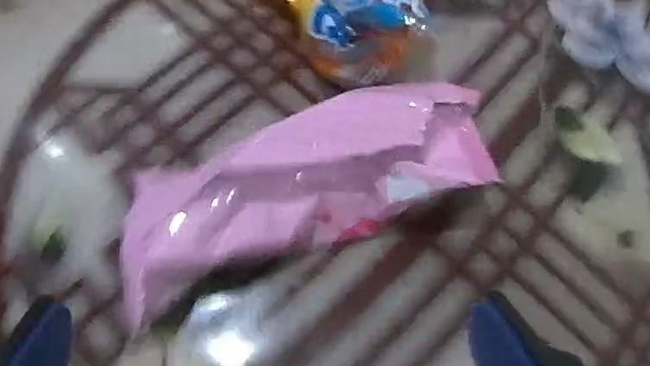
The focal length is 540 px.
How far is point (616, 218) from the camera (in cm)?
20.9
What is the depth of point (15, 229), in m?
0.231
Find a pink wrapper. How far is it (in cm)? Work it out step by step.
Location: (317, 178)
Opposite edges: (120, 258), (471, 116)
Span in pixels = √((471 − 120)² + (258 − 116)²) = 379 px
Actual span ≈ 14.4 cm
Depth = focal length × actual span / span in pixels = 540 × 14.4 / 379 = 20.5 cm
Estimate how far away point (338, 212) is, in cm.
20.4
